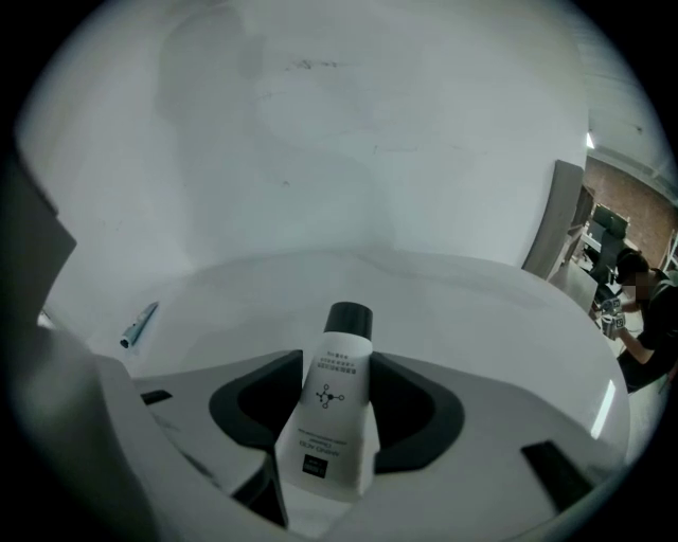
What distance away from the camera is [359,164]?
222mm

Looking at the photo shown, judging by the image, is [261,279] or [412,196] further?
[412,196]

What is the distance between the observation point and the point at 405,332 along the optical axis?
144mm

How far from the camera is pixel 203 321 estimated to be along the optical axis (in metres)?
0.171

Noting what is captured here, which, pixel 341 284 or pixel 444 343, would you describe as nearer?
pixel 444 343

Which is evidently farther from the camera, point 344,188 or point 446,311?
point 344,188

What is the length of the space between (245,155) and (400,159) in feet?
0.806

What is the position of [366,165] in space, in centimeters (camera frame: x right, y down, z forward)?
(4.6, -16.6, 22.4)

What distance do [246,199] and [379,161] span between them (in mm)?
224

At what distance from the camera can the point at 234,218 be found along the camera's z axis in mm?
237

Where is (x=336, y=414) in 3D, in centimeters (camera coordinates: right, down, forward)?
(0.0, 7.9, 6.9)

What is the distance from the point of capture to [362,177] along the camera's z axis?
23.4 centimetres

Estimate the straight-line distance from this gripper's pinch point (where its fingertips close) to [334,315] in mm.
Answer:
24

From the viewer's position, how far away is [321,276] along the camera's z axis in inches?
8.53

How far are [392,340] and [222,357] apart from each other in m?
0.177

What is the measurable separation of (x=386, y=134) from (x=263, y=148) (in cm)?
18.8

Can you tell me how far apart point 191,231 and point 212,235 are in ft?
0.154

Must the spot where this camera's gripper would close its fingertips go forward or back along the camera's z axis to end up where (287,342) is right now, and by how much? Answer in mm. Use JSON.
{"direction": "forward", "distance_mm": 41}

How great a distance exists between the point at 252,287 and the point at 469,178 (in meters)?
0.453

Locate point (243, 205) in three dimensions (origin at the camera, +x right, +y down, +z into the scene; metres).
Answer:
(-0.154, -0.105, 0.229)

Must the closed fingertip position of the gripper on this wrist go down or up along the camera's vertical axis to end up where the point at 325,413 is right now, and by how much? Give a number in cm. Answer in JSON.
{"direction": "down", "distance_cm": 2.5}

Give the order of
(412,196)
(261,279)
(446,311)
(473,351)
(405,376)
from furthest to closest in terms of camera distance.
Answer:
(412,196)
(261,279)
(446,311)
(473,351)
(405,376)

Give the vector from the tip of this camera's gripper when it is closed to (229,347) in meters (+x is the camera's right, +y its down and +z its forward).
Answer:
(-0.111, 0.033, 0.038)

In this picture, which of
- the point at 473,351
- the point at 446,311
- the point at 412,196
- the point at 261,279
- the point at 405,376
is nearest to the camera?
the point at 405,376

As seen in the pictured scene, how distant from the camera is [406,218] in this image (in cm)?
28.1

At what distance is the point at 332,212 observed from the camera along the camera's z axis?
0.851 ft

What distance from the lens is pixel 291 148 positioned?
7.71 inches
